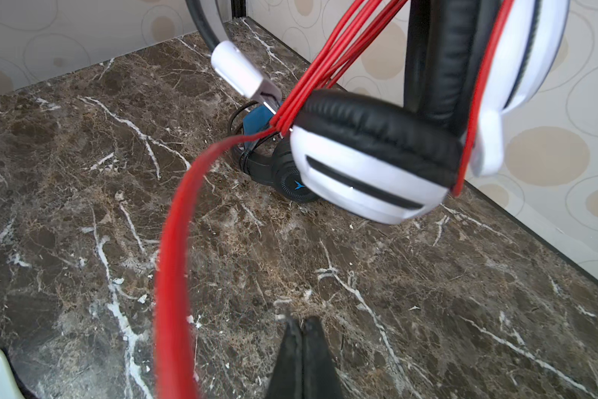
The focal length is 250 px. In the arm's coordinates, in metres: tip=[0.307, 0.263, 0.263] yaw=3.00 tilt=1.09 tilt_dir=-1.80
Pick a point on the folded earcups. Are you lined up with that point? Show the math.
Folded earcups: at (365, 182)
Going straight down, the gripper lands at: (268, 363)
Gap right in the picture ≈ 0.031 m
Gap up in the picture ≈ 0.060 m
Picture right, in the arm's axes = (cos(yaw), sin(yaw)) = (cos(3.00), sin(3.00)) = (-0.990, 0.141)
Picture up, in the arm's axes = (-sin(yaw), cos(yaw)) = (-0.141, -0.990)
Move = gap right × picture right + gap up × picture up = 0.031 × (-0.990, 0.141) + 0.060 × (-0.141, -0.990) = (-0.039, -0.055) m
Target = tip + move = (0.307, 0.263) + (-0.039, -0.055) = (0.268, 0.208) m
Distance to move = √((-0.039)² + (-0.055)²) = 0.067 m
Lined up (within 0.02 m)? 0.067 ≥ 0.02, so no
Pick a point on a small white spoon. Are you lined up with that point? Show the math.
Small white spoon: at (0, 378)
Going straight down, the gripper lands at: (268, 363)
Gap right in the picture ≈ -0.264 m
Gap up in the picture ≈ -0.010 m
Picture right, in the arm's axes = (cos(yaw), sin(yaw)) = (cos(3.00), sin(3.00)) = (-0.990, 0.141)
Picture up, in the arm's axes = (-sin(yaw), cos(yaw)) = (-0.141, -0.990)
Move = gap right × picture right + gap up × picture up = -0.264 × (-0.990, 0.141) + (-0.010) × (-0.141, -0.990) = (0.263, -0.027) m
Target = tip + move = (0.307, 0.263) + (0.263, -0.027) = (0.570, 0.236) m
Distance to move = √(0.263² + (-0.027)²) = 0.264 m
Lined up (within 0.02 m)? 0.264 ≥ 0.02, so no
